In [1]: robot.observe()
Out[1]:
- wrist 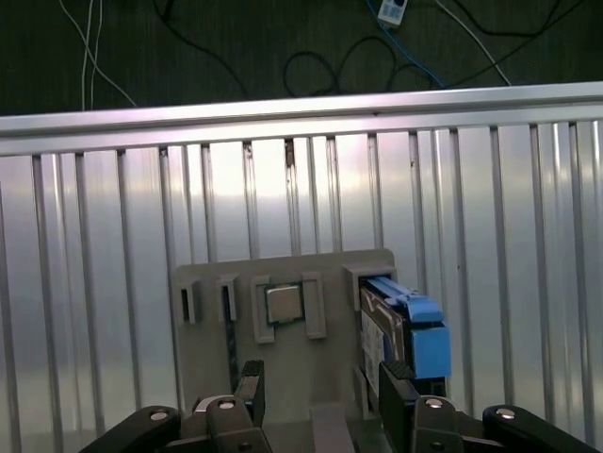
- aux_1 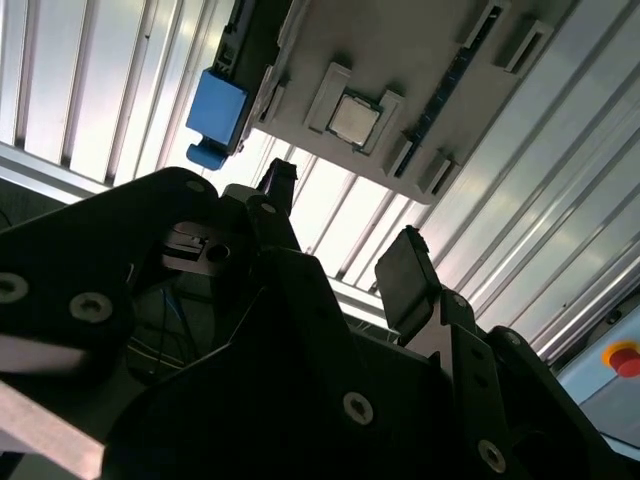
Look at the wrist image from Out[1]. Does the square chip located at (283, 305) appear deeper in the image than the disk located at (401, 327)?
yes

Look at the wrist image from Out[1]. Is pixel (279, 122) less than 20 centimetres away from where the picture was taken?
no

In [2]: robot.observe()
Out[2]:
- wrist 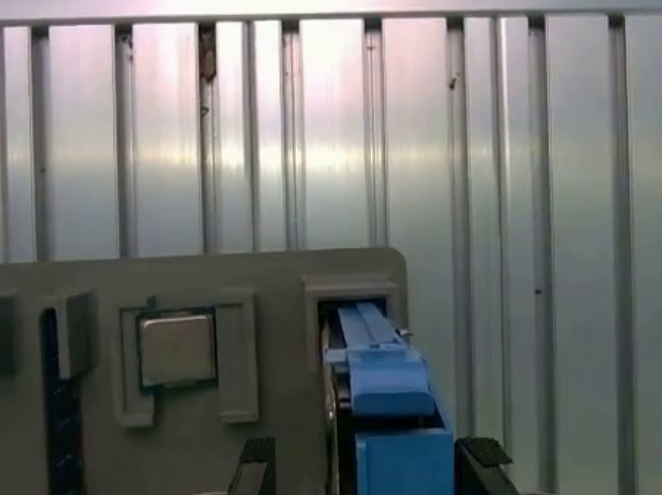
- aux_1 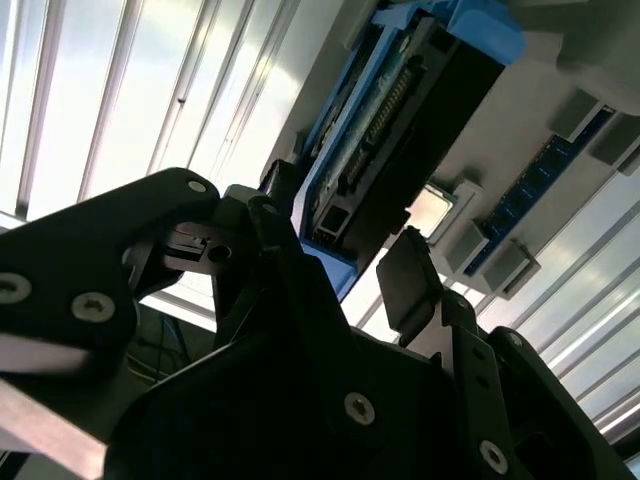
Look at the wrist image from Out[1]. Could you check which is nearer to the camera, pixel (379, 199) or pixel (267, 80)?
pixel (379, 199)

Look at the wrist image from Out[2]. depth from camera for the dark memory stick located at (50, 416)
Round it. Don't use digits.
twenty-five centimetres

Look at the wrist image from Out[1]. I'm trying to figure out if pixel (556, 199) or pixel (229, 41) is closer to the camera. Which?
pixel (556, 199)

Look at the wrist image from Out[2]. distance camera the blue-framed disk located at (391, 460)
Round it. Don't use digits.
twelve centimetres

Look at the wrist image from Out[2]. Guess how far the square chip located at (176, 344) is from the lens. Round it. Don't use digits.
twenty-six centimetres

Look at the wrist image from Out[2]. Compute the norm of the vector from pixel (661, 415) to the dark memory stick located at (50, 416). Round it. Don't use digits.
twenty-eight centimetres

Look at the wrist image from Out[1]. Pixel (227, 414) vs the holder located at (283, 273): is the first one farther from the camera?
no

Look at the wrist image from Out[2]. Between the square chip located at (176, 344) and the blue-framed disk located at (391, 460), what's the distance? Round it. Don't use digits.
sixteen centimetres

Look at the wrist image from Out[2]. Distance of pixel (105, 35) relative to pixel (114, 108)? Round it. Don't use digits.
three centimetres

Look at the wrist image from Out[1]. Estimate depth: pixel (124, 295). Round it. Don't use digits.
thirty-five centimetres

